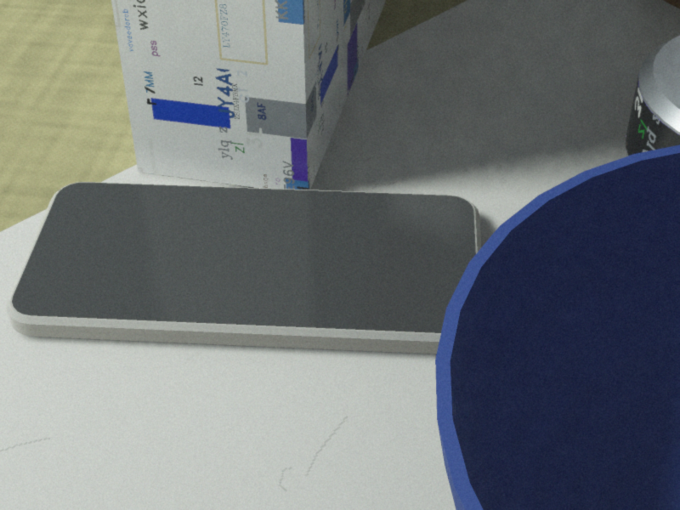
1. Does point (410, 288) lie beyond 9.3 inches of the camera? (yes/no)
Yes
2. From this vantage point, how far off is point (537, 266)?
About 10.4 inches from the camera.
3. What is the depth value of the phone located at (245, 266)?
13.0 inches from the camera.
